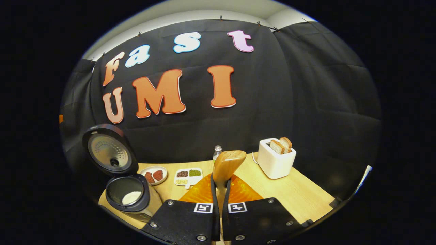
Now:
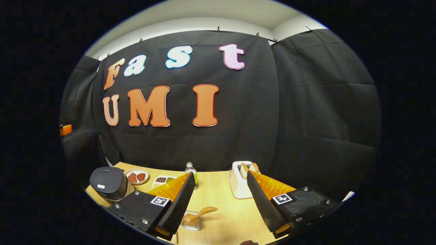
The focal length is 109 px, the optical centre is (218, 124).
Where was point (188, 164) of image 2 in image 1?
[217, 148]
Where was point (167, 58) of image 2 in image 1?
[175, 44]
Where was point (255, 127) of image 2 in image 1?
[272, 106]
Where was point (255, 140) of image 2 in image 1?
[273, 119]
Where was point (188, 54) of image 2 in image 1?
[197, 39]
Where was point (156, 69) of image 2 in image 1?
[163, 56]
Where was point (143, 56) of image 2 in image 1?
[146, 46]
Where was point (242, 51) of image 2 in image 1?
[249, 37]
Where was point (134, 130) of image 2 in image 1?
[143, 123]
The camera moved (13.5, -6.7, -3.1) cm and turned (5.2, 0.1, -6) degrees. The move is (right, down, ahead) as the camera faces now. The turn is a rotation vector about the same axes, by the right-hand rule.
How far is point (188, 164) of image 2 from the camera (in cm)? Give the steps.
In image 1: (217, 148)
Lens distortion: too large to triangulate
Estimated depth ≈ 51.2 cm
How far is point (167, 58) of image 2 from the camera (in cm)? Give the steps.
In image 1: (175, 44)
Lens distortion: too large to triangulate
Estimated depth ≈ 60.6 cm
